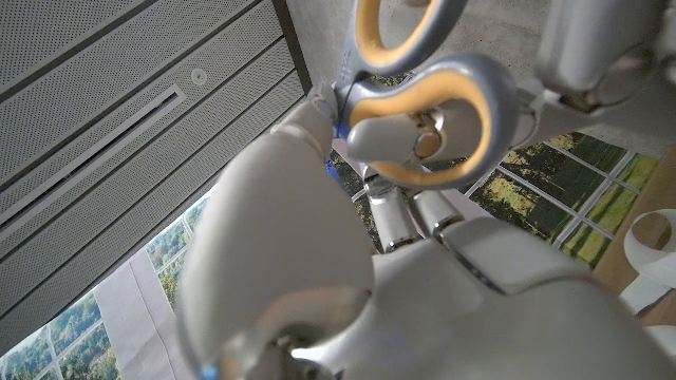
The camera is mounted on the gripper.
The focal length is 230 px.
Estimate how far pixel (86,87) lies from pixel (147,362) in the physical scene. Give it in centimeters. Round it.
100 cm
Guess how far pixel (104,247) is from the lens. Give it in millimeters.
1282 mm
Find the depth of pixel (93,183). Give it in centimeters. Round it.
110 cm
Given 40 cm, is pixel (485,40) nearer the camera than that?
No
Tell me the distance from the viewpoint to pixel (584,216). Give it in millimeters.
537 mm
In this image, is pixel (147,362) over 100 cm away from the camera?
No
